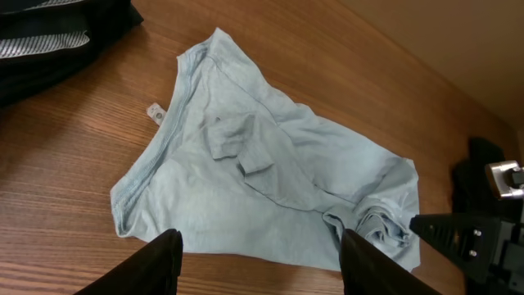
Pulling the black garment at (x=102, y=19) to centre it in the picture: is the leading edge its right or left side? -> right
After mirroring the image left-to-right, is the black garment at (x=102, y=19) on the left or right side? -> right
